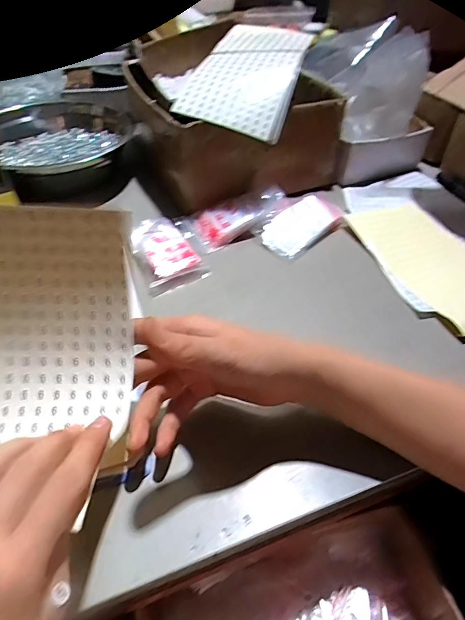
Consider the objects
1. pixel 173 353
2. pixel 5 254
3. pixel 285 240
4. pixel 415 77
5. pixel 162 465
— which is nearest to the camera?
pixel 173 353

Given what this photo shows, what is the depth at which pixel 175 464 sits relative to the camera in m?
0.320

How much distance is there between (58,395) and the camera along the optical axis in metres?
0.301

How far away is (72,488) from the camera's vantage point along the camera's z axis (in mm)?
221

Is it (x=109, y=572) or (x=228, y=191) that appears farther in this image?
(x=228, y=191)

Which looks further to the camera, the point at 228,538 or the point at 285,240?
the point at 285,240

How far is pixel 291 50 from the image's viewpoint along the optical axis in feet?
1.794

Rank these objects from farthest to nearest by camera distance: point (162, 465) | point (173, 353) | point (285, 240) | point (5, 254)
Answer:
1. point (285, 240)
2. point (162, 465)
3. point (5, 254)
4. point (173, 353)

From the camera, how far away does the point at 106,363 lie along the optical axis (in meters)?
0.309

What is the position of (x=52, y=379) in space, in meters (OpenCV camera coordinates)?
(-0.136, 0.052, 0.305)

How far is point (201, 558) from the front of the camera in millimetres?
281

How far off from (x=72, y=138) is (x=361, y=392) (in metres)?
0.652

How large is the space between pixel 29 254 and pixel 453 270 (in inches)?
19.44

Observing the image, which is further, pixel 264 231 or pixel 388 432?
pixel 264 231

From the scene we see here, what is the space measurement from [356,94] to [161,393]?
60.6 centimetres

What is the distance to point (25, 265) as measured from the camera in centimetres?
29.2

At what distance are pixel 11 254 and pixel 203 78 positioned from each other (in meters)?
0.370

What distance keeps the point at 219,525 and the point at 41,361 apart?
180mm

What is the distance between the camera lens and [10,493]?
8.49 inches

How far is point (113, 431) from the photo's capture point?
29.0 cm

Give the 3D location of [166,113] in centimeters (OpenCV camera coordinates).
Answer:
(-8.5, -25.1, 51.8)

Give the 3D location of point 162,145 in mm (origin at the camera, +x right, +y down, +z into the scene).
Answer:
(-100, -235, 577)
